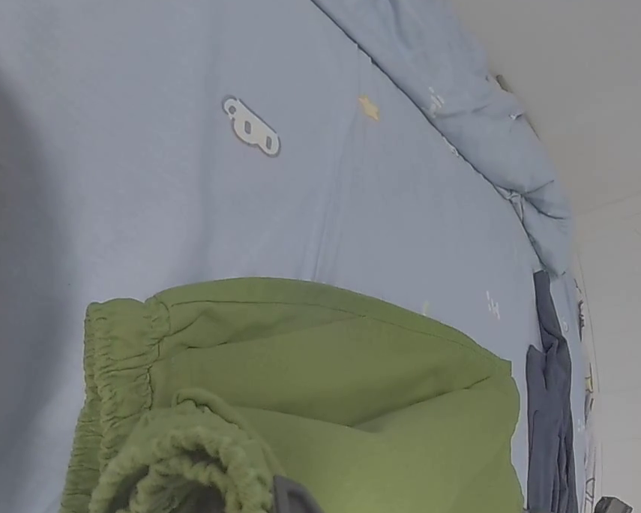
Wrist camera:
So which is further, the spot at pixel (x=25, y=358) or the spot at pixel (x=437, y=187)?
the spot at pixel (x=437, y=187)

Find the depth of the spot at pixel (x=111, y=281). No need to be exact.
6 inches

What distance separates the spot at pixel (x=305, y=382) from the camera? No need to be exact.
8 inches

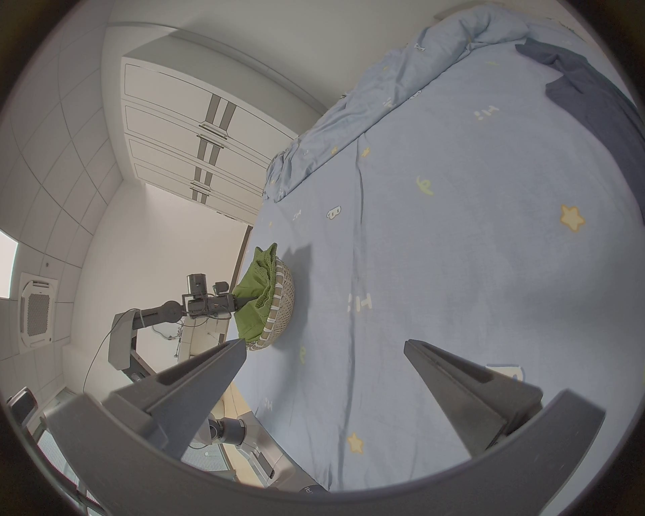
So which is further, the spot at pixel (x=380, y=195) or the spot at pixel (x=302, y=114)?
the spot at pixel (x=302, y=114)

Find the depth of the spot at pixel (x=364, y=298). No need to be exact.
11 inches

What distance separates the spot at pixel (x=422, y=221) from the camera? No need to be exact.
10 inches

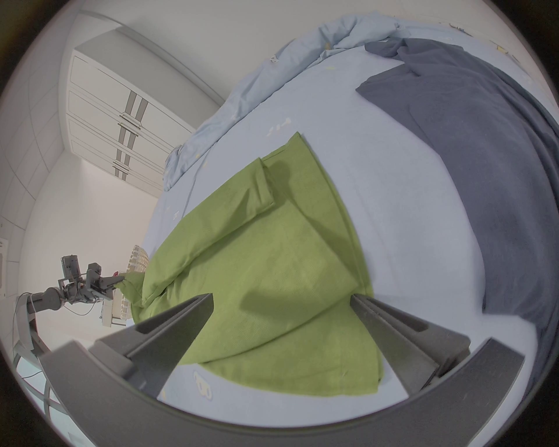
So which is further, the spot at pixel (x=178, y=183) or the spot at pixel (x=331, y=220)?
the spot at pixel (x=178, y=183)

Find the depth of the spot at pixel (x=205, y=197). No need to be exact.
12 inches

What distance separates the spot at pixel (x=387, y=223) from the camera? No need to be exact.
4 inches

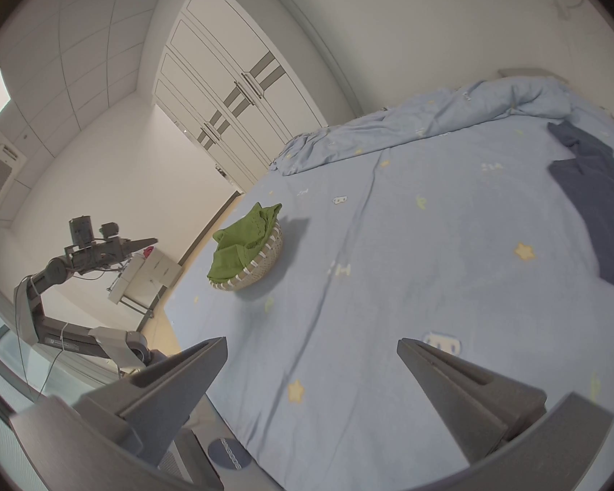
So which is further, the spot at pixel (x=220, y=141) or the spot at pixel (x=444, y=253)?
the spot at pixel (x=220, y=141)

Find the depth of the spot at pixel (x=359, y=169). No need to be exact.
24 inches

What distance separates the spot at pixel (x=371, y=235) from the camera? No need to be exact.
15 inches

